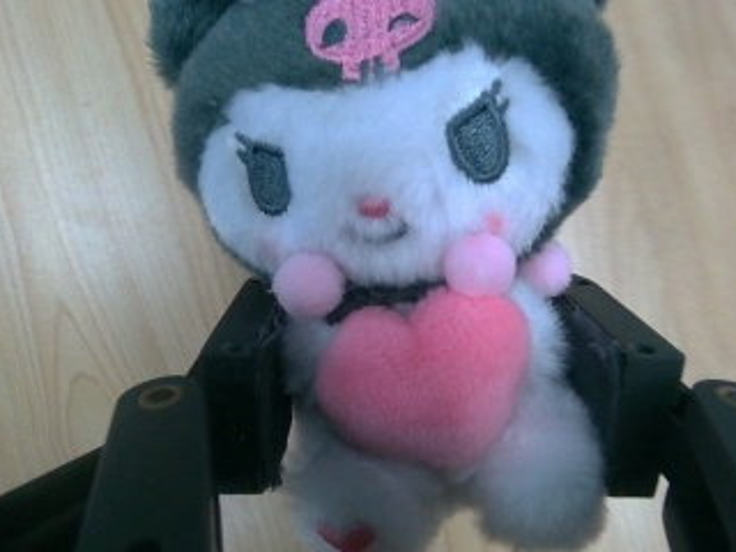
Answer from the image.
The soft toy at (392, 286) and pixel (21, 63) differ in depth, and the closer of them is the soft toy at (392, 286).
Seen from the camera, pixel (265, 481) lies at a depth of eight centimetres.
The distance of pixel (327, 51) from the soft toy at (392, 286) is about three centimetres.
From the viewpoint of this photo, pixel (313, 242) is eight centimetres away.
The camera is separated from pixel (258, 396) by seven centimetres.
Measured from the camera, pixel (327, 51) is seven centimetres away.
